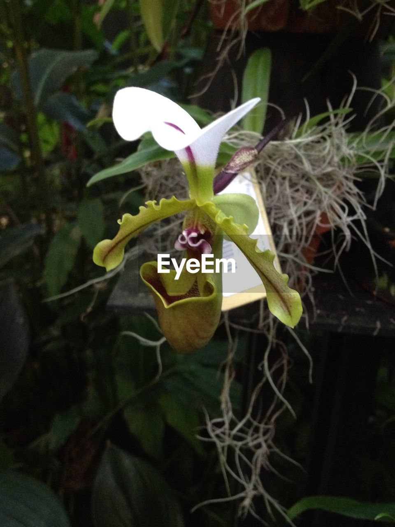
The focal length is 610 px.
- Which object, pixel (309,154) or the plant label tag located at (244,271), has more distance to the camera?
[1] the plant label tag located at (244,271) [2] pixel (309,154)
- 2
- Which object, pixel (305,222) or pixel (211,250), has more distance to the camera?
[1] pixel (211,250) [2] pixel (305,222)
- 2
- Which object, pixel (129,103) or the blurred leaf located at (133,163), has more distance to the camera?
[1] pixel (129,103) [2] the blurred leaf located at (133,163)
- 2
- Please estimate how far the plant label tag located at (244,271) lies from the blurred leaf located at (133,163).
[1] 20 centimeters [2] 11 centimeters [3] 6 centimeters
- 3
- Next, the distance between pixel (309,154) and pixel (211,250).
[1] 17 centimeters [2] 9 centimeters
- 2
